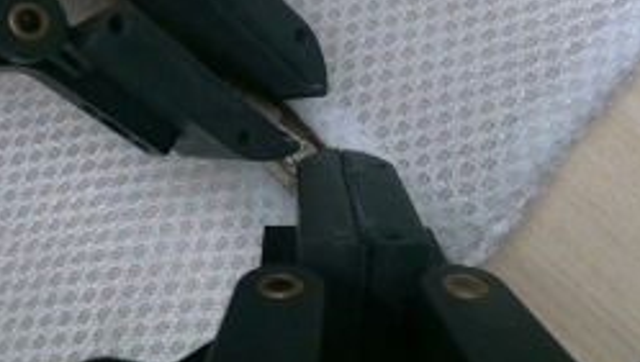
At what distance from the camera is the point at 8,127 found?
0.126 metres

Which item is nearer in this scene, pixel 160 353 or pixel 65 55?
pixel 65 55

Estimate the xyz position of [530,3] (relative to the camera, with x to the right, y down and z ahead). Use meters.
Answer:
(0.045, -0.038, 0.121)

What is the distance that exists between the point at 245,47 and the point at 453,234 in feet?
0.176

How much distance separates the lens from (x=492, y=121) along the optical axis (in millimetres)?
117

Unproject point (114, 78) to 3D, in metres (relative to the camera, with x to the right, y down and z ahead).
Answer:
(-0.031, -0.016, 0.082)

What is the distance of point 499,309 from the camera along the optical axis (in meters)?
0.064

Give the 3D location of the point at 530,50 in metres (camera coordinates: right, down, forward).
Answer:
(0.044, -0.028, 0.119)

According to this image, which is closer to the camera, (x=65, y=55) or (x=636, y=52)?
(x=65, y=55)

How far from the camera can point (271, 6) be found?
97mm

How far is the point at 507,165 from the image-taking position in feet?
0.381

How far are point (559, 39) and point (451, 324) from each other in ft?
0.267

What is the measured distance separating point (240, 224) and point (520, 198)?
0.190 ft

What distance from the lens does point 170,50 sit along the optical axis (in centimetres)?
8.3

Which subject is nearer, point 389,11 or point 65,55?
point 65,55

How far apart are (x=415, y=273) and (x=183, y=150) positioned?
5.1 centimetres

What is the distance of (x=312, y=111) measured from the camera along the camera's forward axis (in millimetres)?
121

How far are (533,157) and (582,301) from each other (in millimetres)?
30

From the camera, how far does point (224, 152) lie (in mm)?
95

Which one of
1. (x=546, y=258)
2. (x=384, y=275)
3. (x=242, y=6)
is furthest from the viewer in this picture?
(x=546, y=258)

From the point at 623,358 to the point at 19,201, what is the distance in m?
0.129

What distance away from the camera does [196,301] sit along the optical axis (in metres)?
0.117

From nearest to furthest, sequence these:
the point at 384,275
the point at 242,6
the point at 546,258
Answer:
the point at 384,275, the point at 242,6, the point at 546,258
